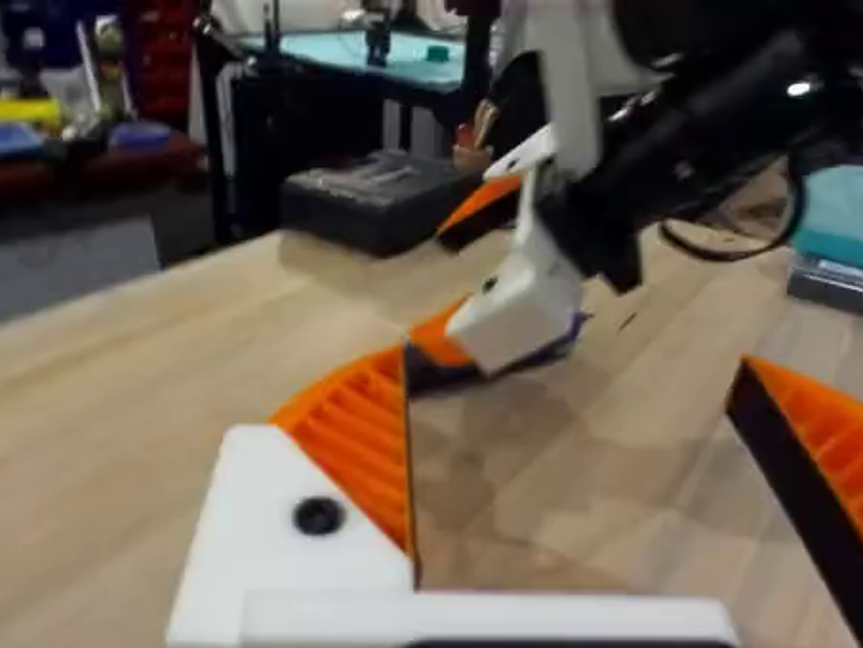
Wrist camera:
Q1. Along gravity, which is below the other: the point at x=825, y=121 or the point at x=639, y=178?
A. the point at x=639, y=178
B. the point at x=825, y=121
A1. A. the point at x=639, y=178

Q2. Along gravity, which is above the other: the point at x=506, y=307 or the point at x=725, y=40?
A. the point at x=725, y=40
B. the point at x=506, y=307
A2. A. the point at x=725, y=40

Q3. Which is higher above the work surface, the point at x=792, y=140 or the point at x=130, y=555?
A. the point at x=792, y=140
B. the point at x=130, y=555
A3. A. the point at x=792, y=140

